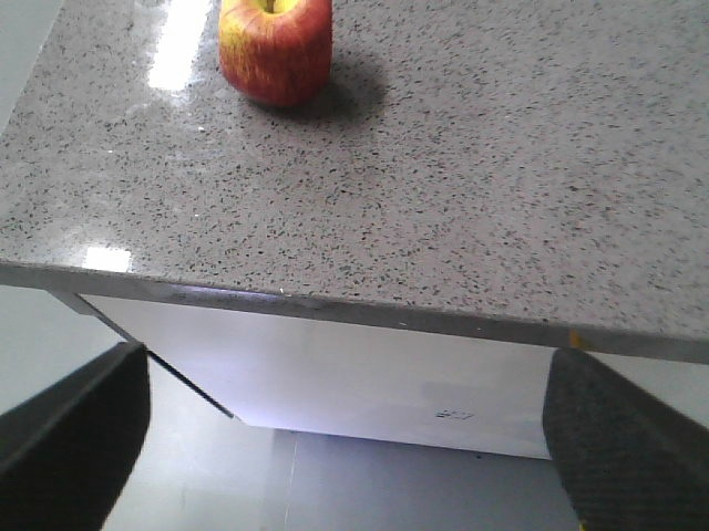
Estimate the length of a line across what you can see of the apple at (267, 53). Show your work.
Real span ≈ 6.4 cm
Opposite edges: (218, 53), (331, 53)
Span in the image = 331 - 218 = 113 px
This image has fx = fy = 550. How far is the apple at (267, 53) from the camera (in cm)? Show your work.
Depth = focal length × real span / span in the image = 550 × 6.4 / 113 = 31.2 cm
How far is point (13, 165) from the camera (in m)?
0.32
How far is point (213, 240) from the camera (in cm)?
30.4
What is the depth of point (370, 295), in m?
0.29
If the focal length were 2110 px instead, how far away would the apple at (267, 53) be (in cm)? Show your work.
Depth = focal length × real span / span in the image = 2110 × 6.4 / 113 = 119.5 cm
